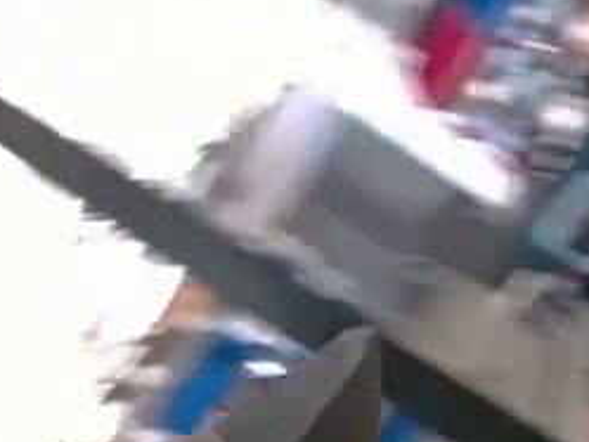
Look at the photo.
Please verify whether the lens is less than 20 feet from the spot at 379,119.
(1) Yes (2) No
1
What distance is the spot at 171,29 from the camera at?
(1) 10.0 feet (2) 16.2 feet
1
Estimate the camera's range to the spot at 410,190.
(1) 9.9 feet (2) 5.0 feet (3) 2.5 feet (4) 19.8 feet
1
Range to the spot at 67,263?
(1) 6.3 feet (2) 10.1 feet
2
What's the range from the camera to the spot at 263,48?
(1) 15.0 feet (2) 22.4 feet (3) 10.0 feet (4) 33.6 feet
3
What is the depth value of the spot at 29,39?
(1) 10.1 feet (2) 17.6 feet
1
